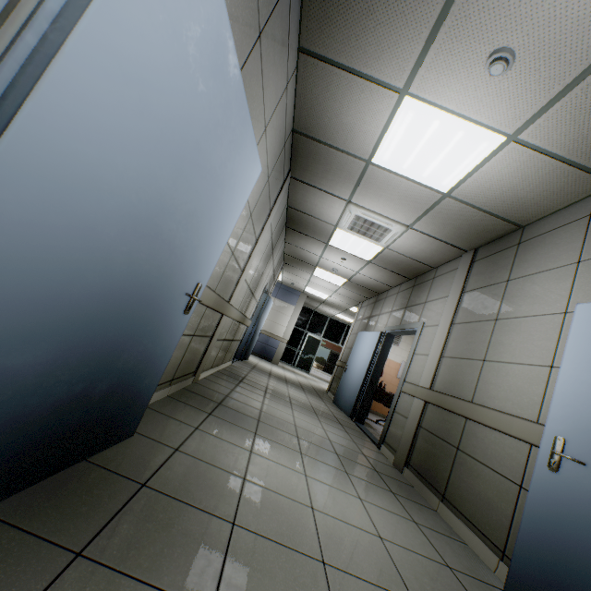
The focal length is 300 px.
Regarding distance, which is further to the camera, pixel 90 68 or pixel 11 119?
pixel 90 68

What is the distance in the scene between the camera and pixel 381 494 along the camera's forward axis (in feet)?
9.18

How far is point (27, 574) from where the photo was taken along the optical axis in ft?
2.93

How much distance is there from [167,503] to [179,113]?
5.80ft

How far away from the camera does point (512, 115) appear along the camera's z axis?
2359 mm

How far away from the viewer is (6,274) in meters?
0.77

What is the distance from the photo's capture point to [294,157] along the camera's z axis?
4.02 metres

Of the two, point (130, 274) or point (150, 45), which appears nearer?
point (150, 45)

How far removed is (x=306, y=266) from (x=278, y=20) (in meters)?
6.93

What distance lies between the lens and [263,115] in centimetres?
244

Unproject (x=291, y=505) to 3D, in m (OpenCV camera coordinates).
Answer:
(-0.03, 1.36, 1.92)

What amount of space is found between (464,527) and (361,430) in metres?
3.13

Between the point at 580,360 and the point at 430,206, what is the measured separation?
245 cm

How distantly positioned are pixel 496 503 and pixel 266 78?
12.5 ft

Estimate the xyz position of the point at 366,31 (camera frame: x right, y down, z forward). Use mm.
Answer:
(529, -1973, 2211)

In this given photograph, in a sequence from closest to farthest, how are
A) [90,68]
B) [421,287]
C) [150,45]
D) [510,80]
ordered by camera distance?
[90,68] → [150,45] → [510,80] → [421,287]

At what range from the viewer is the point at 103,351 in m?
1.28

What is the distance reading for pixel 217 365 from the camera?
17.6 ft

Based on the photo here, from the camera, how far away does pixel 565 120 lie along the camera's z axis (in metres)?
2.23

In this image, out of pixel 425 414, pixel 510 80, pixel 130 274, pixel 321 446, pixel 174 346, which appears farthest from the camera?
pixel 425 414

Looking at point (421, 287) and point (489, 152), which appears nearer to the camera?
point (489, 152)

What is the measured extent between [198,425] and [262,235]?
2.70 metres

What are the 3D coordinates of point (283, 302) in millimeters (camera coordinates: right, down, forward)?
(-503, 302, 12883)
